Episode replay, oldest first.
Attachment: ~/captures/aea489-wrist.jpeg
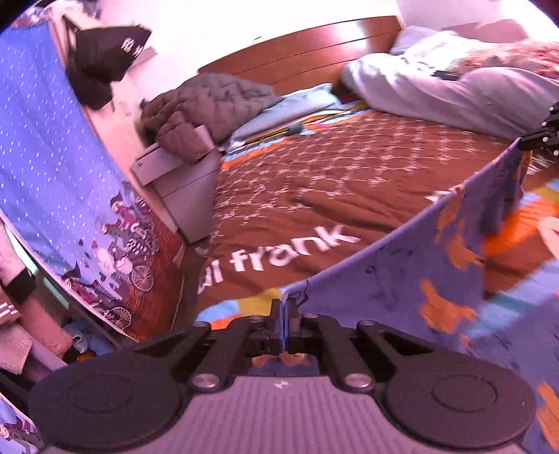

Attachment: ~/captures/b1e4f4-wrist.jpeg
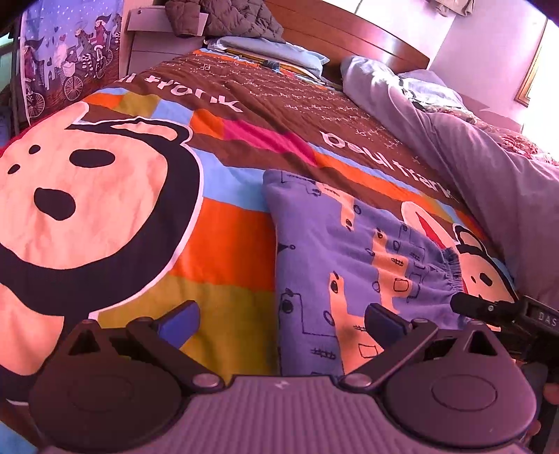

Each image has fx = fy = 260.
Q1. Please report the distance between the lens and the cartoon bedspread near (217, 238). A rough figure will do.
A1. ~0.20 m

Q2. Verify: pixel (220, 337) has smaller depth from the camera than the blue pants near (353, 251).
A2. Yes

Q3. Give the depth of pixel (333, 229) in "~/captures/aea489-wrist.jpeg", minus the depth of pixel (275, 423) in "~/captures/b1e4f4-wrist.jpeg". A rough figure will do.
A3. 0.41 m

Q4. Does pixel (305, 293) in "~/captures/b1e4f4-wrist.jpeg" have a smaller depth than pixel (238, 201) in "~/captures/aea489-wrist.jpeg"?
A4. Yes

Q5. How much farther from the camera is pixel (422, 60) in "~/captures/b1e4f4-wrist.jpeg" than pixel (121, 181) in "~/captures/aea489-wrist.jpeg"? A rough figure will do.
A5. 0.57 m

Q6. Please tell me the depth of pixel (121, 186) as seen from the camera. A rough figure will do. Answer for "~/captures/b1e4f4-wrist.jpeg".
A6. ~0.19 m

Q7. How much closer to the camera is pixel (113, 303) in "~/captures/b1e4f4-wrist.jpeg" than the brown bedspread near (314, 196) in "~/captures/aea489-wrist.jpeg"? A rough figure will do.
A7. 0.44 m

